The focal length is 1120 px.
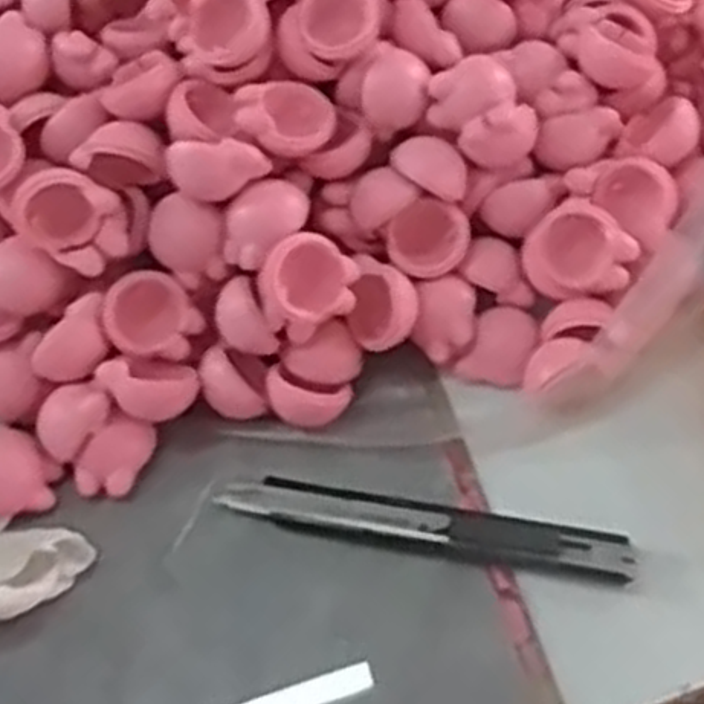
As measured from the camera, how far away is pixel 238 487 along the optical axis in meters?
0.39

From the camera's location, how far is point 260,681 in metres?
0.37

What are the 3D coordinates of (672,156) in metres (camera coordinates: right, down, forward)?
(0.115, -0.070, 0.390)

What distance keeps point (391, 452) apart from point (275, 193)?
9.9 cm

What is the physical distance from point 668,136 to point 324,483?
17.1cm

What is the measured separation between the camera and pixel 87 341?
1.288ft

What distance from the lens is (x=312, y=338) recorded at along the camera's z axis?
393mm

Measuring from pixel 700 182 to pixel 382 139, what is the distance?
11.4 centimetres

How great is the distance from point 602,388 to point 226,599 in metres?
0.14

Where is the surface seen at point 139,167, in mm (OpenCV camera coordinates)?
(-75, -66, 394)

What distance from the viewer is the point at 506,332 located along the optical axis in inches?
15.54

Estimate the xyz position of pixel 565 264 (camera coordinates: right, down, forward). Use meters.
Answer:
(0.075, -0.031, 0.387)

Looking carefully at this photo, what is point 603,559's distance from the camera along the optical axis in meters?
0.36

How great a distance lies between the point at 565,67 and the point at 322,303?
0.12 m

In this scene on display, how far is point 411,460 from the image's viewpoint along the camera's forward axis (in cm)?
39.4

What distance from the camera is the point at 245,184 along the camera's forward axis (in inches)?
14.99

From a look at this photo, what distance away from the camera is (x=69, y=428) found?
392 mm

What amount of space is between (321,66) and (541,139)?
0.08 m
